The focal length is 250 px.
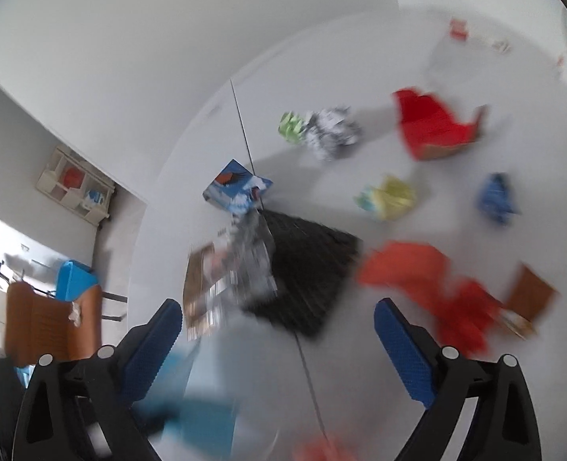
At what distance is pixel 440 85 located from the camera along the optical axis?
235mm

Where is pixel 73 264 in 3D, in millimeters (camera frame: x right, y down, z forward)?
(-1682, 261, 1409)

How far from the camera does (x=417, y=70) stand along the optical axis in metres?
0.260

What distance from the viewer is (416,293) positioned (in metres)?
0.145

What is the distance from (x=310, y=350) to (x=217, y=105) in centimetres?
41.1

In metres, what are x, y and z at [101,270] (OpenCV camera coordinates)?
(-1.523, 0.333, 1.618)

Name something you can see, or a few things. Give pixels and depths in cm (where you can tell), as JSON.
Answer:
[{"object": "blue scrap", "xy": [496, 198]}, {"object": "orange wrapper", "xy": [405, 266], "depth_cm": 15.4}, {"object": "blue printed wrapper", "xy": [238, 186], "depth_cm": 23.9}, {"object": "black-and-white paper ball", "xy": [329, 131], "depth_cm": 22.1}, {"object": "yellow scrap", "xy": [389, 196], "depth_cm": 18.7}, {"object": "brown chair", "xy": [51, 322]}]

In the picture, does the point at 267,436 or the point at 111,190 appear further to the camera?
the point at 111,190

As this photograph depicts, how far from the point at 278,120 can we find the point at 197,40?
2.356 feet

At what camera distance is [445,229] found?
17.4cm

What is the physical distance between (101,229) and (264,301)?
243.9 cm

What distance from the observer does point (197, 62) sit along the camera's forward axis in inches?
28.86

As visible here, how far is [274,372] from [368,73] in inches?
15.24

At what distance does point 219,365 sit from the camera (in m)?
0.195

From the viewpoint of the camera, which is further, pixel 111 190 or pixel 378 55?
pixel 111 190

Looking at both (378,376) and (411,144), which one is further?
(411,144)

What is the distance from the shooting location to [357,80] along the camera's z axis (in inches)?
11.35

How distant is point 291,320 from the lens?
17.9 centimetres
